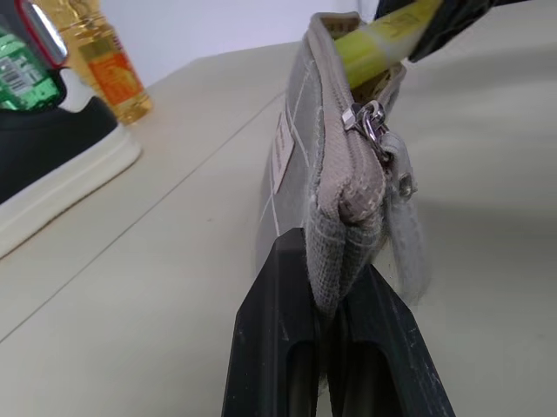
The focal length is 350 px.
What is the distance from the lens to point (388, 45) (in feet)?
0.497

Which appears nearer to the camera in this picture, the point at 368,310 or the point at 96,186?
the point at 368,310

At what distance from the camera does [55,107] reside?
0.316m

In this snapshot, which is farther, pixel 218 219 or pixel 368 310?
pixel 218 219

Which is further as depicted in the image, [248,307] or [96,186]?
[96,186]

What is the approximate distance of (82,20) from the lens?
43.1cm

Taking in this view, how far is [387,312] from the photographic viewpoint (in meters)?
0.062

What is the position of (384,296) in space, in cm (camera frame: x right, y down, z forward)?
(2.0, 1.6, 6.5)

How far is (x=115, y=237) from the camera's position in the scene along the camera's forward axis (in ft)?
0.884

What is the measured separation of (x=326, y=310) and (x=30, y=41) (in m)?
0.587

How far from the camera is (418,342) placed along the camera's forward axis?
59mm

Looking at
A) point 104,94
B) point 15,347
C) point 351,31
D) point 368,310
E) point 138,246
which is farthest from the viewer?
point 104,94

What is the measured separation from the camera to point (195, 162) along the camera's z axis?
33.3 cm

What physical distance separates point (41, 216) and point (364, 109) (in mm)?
333

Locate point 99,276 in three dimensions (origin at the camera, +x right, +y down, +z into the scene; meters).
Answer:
(-0.122, 0.046, 0.235)

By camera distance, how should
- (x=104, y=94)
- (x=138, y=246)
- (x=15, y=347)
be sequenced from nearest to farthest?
(x=15, y=347)
(x=138, y=246)
(x=104, y=94)

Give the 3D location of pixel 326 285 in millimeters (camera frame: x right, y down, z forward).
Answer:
(9, 14, 63)

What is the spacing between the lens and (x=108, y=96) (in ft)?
1.549

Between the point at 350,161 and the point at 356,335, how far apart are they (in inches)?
1.22

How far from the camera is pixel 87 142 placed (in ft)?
1.106

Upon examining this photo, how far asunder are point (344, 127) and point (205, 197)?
0.213m

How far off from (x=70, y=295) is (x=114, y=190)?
0.447 ft
